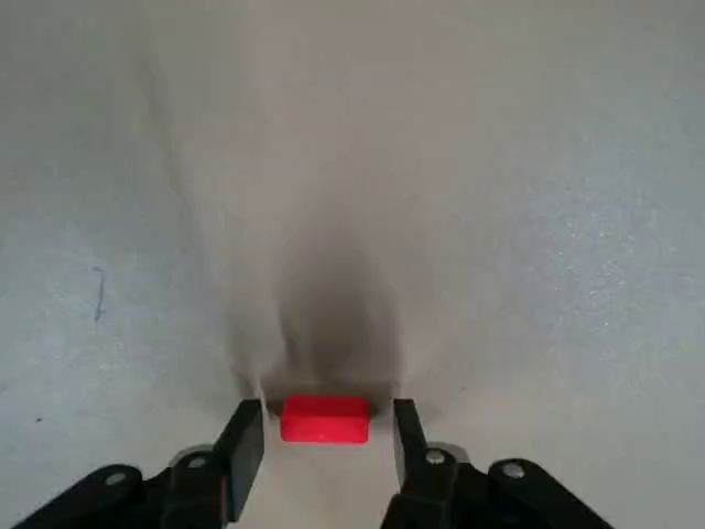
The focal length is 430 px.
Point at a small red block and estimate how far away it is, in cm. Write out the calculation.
Location: (312, 418)
Opposite edges: (281, 417), (369, 421)
Span in pixels = √((369 - 281)² + (421 - 417)²) = 88 px
True span ≈ 3.1 cm
Depth = focal length · true span / span in pixels = 430 · 3.1 / 88 = 15.1 cm
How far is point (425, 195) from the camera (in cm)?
13.9
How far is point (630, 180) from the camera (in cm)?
13.6
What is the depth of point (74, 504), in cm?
9.2
